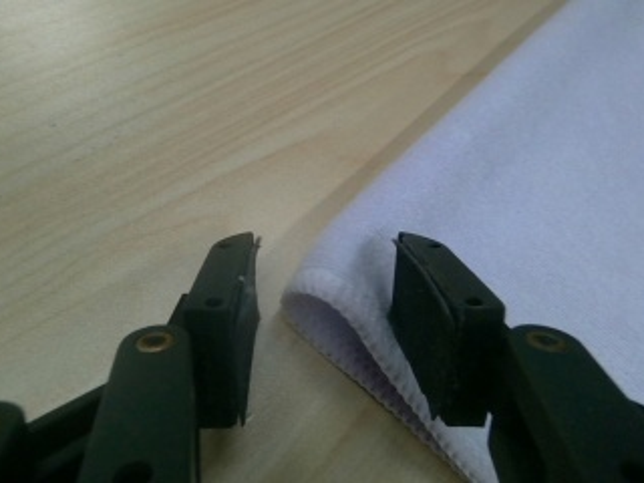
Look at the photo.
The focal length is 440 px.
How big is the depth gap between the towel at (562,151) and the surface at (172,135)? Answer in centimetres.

Measured from the camera, the towel at (562,151) sits behind the surface at (172,135) by 4.6 cm.

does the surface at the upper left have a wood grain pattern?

yes, it does

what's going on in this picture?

a dark two-fingered gripper is positioned around the edge of a folded pale lavender cloth lying on a light wood-grain surface.

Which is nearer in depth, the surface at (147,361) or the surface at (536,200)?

Measured from the camera, the closer of the surface at (147,361) and the surface at (536,200) is the surface at (147,361).

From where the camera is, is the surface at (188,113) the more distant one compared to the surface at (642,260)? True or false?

false

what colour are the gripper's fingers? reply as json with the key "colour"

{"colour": "black"}

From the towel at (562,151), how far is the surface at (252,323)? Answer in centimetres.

The distance separating the towel at (562,151) and the surface at (252,323) is roughly 14.7 cm.

